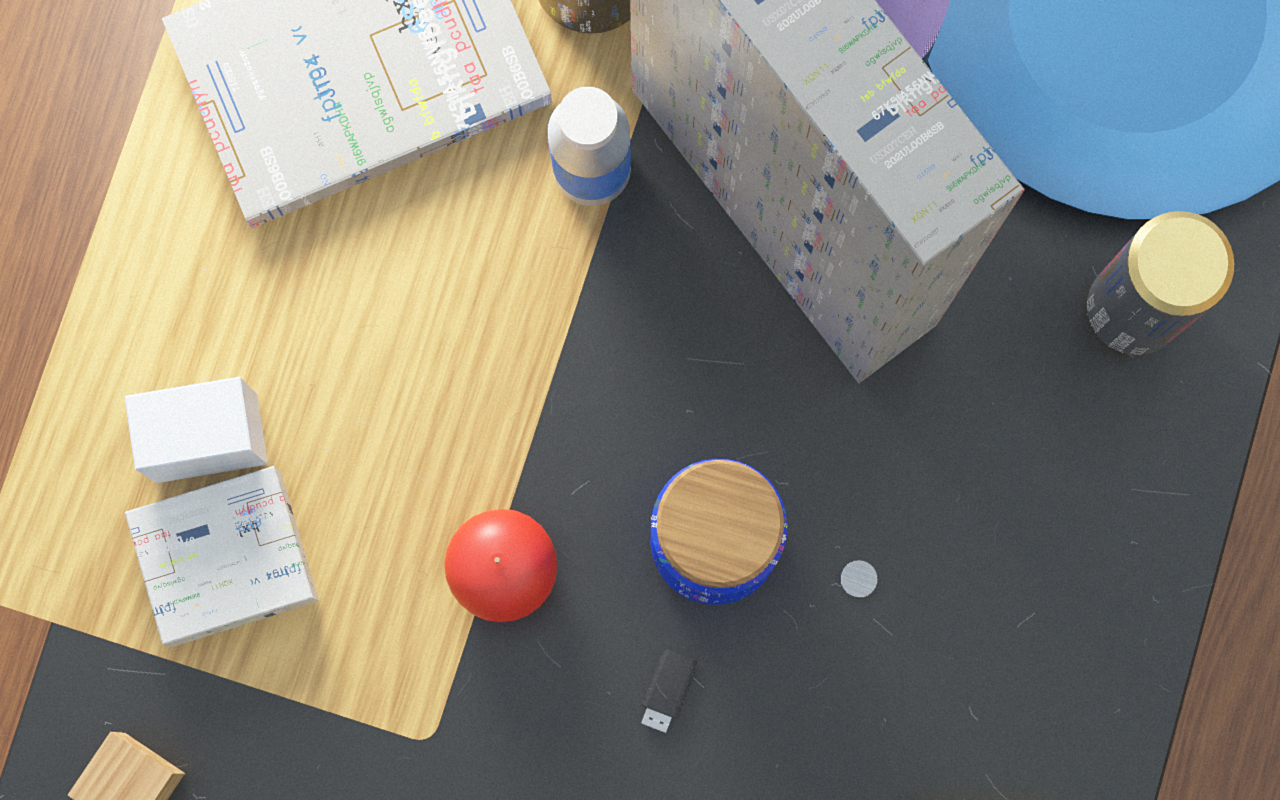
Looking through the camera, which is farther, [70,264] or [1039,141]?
[70,264]

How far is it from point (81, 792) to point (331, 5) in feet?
1.458

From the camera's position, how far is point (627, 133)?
1395 millimetres

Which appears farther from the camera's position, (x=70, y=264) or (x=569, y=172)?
(x=70, y=264)

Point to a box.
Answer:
(221, 557)

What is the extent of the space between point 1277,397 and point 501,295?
35.33 inches

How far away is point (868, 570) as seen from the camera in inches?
56.95

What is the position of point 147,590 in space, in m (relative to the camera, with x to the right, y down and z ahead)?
(-0.261, 0.101, 1.418)

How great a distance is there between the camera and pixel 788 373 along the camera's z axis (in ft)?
4.802

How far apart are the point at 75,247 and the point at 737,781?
0.949m

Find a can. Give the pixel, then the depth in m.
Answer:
(1160, 283), 1.334 m

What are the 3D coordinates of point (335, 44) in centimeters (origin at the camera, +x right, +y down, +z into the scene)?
(-16.7, -19.5, 146.7)

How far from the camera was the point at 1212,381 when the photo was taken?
1.463m

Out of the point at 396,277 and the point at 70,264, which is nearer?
the point at 396,277

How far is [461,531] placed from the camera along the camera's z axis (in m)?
1.410

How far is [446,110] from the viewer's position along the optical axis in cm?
146.2

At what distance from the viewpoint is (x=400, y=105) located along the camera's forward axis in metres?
1.463

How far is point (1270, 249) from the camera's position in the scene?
147.3cm

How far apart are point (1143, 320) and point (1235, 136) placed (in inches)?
6.33
